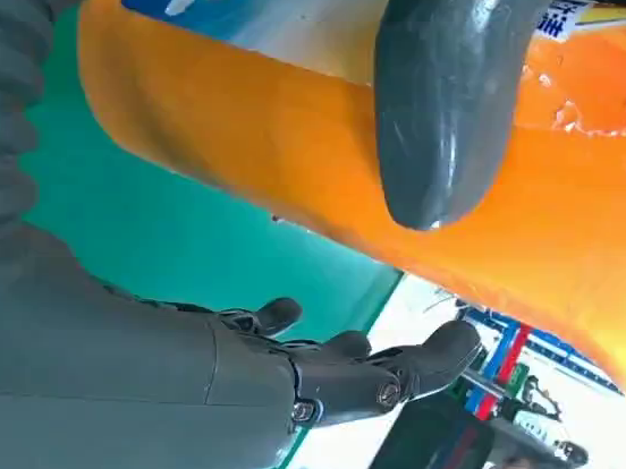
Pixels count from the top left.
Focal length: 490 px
By my estimate, point x=364, y=314 is 29.3 inches from the camera.
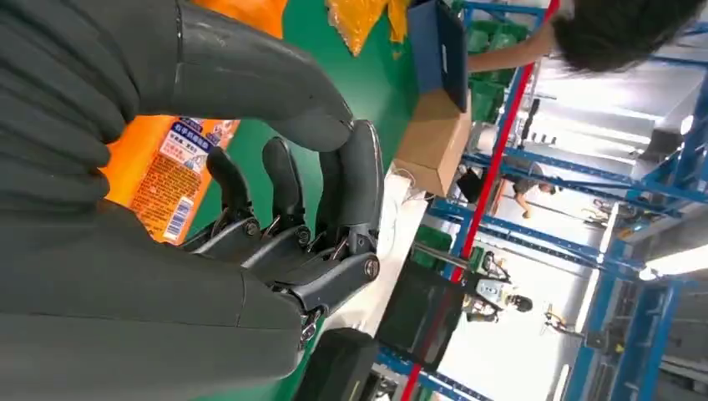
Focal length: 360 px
By my estimate, the labelled bottle at x=167, y=168 is 10.0 inches from the camera.
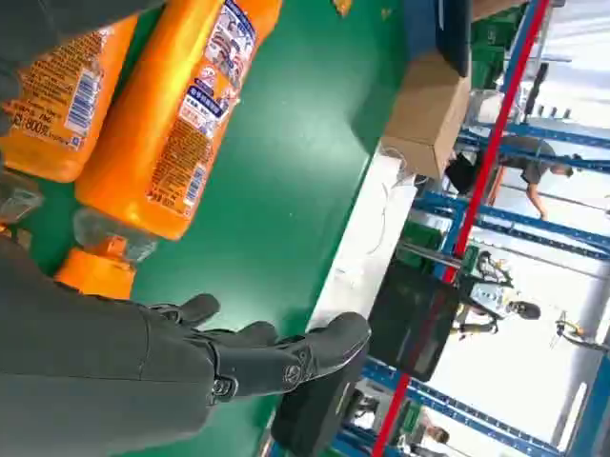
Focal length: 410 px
By my estimate, the bottles at x=176, y=119 are 11.0 inches from the camera.
